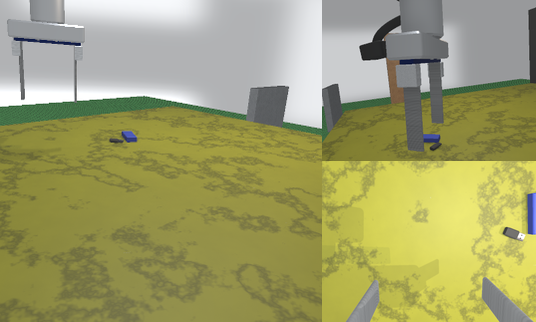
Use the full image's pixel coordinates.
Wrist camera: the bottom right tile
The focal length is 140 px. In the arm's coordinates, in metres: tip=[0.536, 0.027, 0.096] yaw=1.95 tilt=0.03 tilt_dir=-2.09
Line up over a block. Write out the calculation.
Block: at (534, 213)
Where the gripper would land: (427, 258)
Error right in the picture ~ 0.167 m
Error up in the picture ~ 0.071 m
Picture right, in the arm's axes = (cos(yaw), sin(yaw)) = (cos(1.95), sin(1.95)) = (-0.370, 0.929)
Picture up, in the arm's axes = (-sin(yaw), cos(yaw)) = (-0.929, -0.370)
Move = error right * picture right + error up * picture up = 0.167 * (-0.370, 0.929) + 0.071 * (-0.929, -0.370) = (-0.128, 0.129) m
Goal = tip + move = (0.536, 0.027) + (-0.128, 0.129) = (0.408, 0.156) m
Distance to move = sqrt((-0.128)**2 + 0.129**2) = 0.182 m
Lined up to begin with (within 0.02 m)? 0.182 >= 0.02, so no
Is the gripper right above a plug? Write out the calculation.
Plug: at (514, 233)
Where the gripper would land: (427, 258)
Error right in the picture ~ 0.141 m
Error up in the picture ~ 0.040 m
Picture right, in the arm's axes = (cos(yaw), sin(yaw)) = (cos(1.95), sin(1.95)) = (-0.370, 0.929)
Picture up, in the arm's axes = (-sin(yaw), cos(yaw)) = (-0.929, -0.370)
Move = error right * picture right + error up * picture up = 0.141 * (-0.370, 0.929) + 0.040 * (-0.929, -0.370) = (-0.089, 0.116) m
Goal = tip + move = (0.536, 0.027) + (-0.089, 0.116) = (0.447, 0.143) m
Distance to move = sqrt((-0.089)**2 + 0.116**2) = 0.146 m
Lined up (within 0.02 m)? 0.146 >= 0.02, so no
